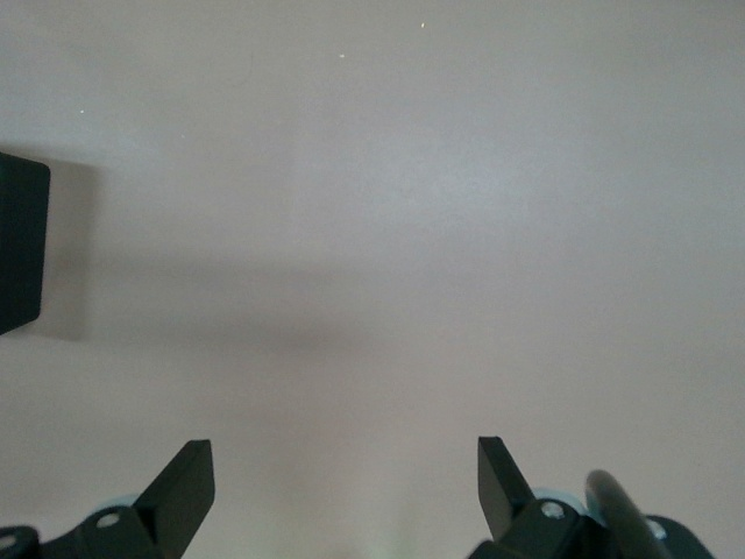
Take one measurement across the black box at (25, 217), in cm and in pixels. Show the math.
Real span ≈ 21.2 cm
Opposite edges: (25, 160), (25, 323)
Span in pixels = 323 − 160 = 163 px
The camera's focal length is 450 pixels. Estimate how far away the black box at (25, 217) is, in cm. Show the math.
Distance = focal length × real span / span in pixels = 450 × 21.2 / 163 = 58.5 cm
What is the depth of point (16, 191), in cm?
53.3
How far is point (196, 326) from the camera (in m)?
0.644
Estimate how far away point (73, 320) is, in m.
0.640
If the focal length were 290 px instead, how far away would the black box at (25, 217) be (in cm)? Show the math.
Distance = focal length × real span / span in pixels = 290 × 21.2 / 163 = 37.7 cm
